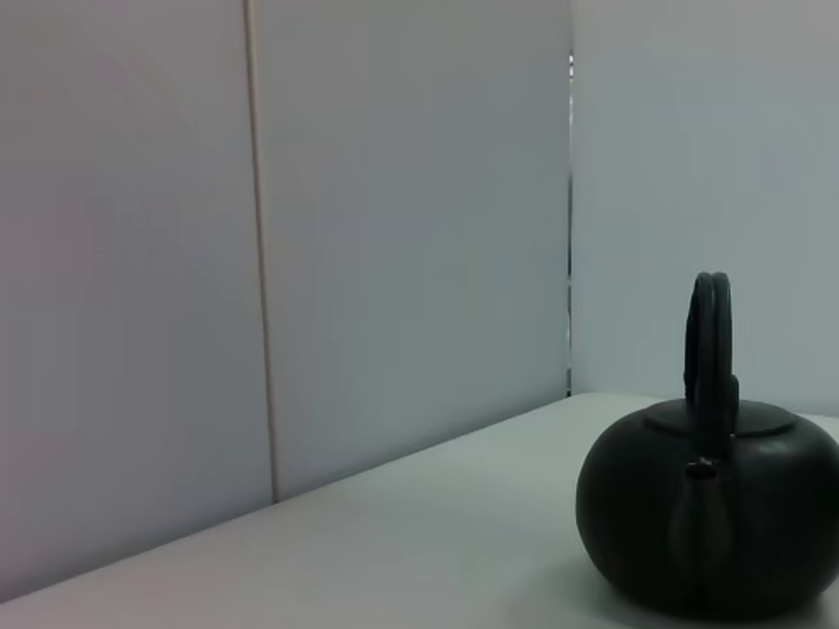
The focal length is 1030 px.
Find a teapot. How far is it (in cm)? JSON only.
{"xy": [717, 502], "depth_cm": 40.6}
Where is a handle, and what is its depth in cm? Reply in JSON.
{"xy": [709, 380], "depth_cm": 44.5}
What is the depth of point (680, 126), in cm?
91.3
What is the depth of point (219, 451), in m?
0.62
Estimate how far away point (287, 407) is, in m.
0.66
